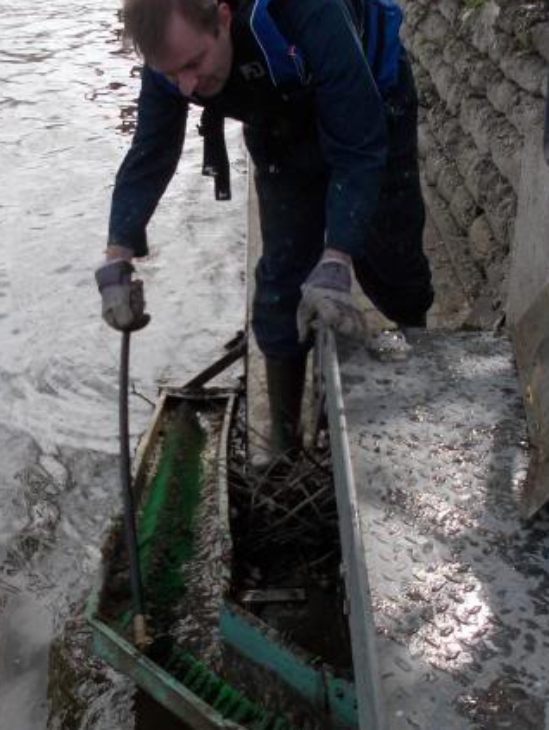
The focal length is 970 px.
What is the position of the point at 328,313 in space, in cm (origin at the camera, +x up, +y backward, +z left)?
(14, -270, -15)

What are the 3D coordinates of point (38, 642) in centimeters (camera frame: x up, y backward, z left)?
(-104, -360, 89)

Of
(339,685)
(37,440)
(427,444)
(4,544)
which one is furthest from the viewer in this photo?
(37,440)

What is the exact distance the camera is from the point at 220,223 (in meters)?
8.42

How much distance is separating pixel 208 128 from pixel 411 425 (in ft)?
5.01

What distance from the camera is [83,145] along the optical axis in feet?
35.3

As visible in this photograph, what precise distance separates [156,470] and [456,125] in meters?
3.93

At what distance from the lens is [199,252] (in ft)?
25.4

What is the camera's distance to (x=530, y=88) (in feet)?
16.6

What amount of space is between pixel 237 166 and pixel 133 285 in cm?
734

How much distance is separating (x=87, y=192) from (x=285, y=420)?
587 cm

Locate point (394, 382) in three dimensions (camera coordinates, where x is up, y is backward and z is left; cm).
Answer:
(-4, -253, -31)

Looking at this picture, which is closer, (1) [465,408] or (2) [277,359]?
(1) [465,408]

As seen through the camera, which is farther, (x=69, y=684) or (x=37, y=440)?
(x=37, y=440)

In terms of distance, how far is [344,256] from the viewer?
2822 mm

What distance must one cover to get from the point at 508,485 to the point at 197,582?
166 cm

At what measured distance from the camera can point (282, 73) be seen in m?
2.89

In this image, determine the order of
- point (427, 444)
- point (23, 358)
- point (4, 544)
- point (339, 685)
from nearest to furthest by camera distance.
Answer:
point (427, 444) < point (339, 685) < point (4, 544) < point (23, 358)

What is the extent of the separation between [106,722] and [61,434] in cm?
216

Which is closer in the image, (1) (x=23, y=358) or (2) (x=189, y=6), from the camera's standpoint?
(2) (x=189, y=6)

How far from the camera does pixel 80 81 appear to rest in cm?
1396

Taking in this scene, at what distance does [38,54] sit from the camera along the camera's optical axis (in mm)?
15642

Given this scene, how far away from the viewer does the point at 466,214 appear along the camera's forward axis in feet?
20.2
